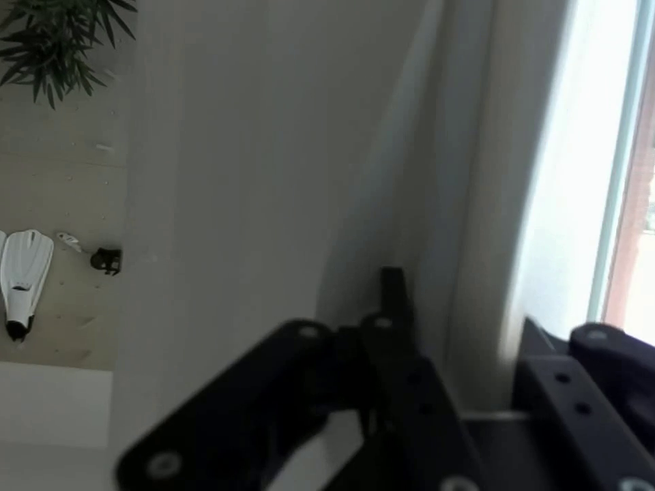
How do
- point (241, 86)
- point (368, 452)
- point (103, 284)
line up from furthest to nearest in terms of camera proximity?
point (103, 284)
point (241, 86)
point (368, 452)

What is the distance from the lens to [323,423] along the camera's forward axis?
12.3 cm

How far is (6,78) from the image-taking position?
178.7cm

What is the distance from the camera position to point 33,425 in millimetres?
2195

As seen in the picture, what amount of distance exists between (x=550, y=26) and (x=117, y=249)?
2.17 meters

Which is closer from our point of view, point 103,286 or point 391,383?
point 391,383

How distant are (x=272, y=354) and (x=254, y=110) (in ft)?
0.29

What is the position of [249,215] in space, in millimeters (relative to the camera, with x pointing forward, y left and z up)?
(171, 27, 10)

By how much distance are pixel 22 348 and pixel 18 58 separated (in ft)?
3.84

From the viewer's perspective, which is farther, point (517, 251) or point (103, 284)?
point (103, 284)

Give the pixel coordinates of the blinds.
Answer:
(299, 184)

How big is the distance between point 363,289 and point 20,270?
2.29 metres

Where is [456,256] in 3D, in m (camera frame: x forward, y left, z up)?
(0.128, -0.033, -0.003)

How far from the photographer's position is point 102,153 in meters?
2.00

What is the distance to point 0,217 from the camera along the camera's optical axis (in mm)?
2013

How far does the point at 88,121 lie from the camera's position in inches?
77.48

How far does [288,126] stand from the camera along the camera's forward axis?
16.3cm

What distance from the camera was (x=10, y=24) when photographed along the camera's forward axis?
71.56 inches
